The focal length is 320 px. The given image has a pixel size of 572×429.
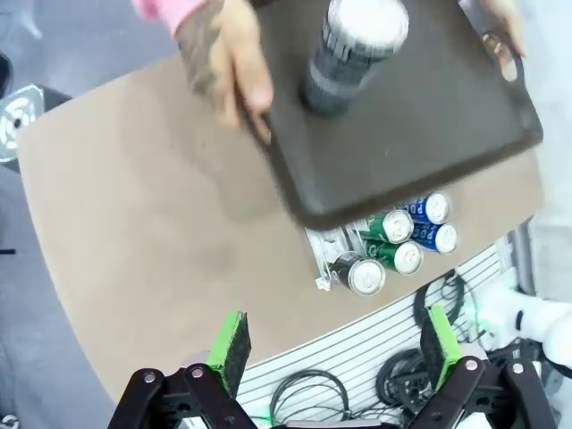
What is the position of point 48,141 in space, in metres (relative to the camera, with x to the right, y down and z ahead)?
(-0.455, -0.146, 0.495)

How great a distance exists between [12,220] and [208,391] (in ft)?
5.84

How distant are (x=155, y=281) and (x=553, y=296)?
7.441 feet

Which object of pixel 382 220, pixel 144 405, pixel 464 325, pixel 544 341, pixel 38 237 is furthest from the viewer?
pixel 464 325

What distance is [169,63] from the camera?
0.53 m

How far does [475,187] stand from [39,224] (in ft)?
3.02

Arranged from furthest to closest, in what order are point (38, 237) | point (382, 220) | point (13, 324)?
1. point (13, 324)
2. point (38, 237)
3. point (382, 220)

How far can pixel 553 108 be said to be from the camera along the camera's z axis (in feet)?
4.32

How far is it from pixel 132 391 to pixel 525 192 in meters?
0.91

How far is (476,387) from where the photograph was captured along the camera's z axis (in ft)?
0.27

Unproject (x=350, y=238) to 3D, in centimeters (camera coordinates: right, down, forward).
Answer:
(12.1, 3.8, 58.5)

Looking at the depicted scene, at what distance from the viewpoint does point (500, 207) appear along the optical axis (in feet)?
2.18

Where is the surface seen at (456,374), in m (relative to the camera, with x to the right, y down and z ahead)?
(0.053, 0.049, 0.083)

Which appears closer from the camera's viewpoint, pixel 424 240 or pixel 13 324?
pixel 424 240

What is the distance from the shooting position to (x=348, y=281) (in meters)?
0.45

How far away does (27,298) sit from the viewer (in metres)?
1.24

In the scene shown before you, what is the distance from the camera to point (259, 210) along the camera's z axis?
1.855 feet

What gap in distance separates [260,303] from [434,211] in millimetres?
339

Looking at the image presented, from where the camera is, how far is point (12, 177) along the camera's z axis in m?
1.23

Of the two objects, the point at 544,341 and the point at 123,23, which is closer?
the point at 544,341

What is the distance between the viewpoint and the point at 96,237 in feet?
1.69

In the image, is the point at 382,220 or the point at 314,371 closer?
the point at 382,220

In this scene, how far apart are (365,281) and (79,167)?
529 mm
